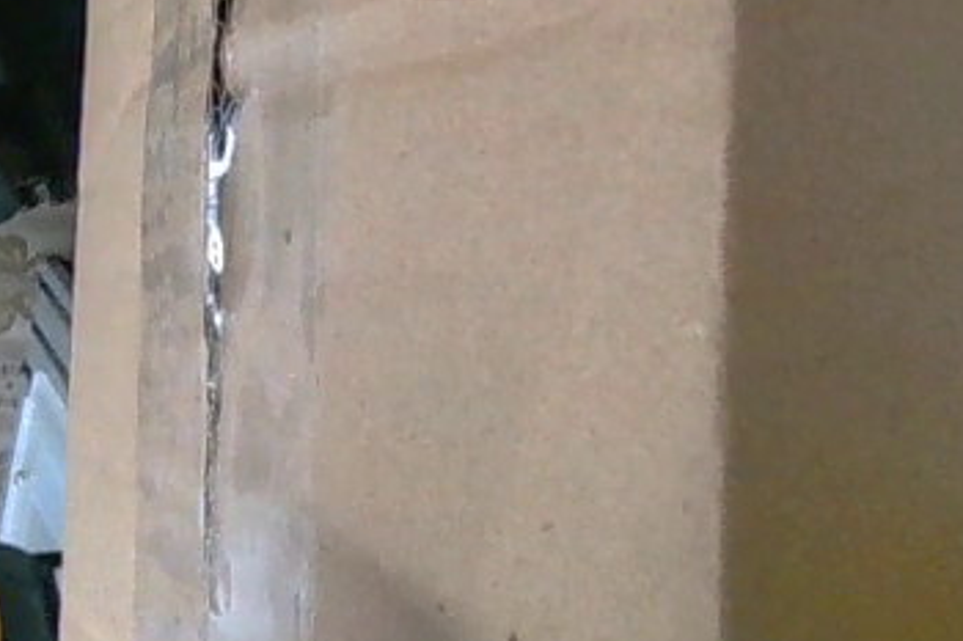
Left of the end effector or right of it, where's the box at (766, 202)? right
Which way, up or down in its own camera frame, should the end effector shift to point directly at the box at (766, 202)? up
